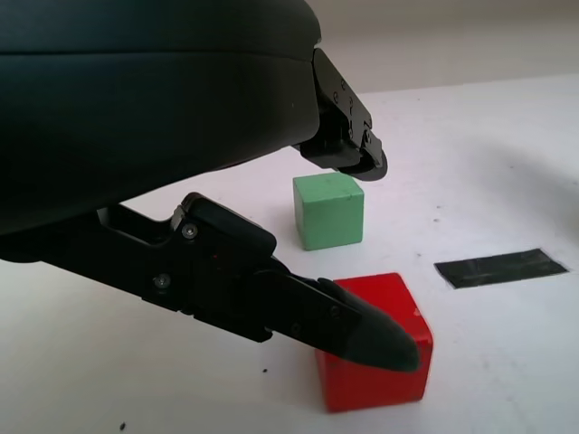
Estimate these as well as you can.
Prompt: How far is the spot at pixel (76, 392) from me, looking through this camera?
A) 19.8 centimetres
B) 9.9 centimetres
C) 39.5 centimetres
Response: A) 19.8 centimetres

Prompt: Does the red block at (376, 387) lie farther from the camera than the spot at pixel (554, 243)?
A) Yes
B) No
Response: B) No

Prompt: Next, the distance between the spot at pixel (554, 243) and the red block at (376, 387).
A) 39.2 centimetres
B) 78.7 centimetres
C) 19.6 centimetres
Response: C) 19.6 centimetres

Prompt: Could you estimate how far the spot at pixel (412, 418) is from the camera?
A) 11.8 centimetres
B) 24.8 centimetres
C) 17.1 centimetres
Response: C) 17.1 centimetres

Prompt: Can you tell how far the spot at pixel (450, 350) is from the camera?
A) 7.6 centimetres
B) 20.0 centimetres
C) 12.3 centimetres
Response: B) 20.0 centimetres

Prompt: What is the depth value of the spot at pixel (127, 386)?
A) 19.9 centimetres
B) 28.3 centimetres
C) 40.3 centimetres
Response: A) 19.9 centimetres

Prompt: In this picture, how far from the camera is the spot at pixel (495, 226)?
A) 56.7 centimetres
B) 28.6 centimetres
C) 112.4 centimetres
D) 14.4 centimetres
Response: B) 28.6 centimetres

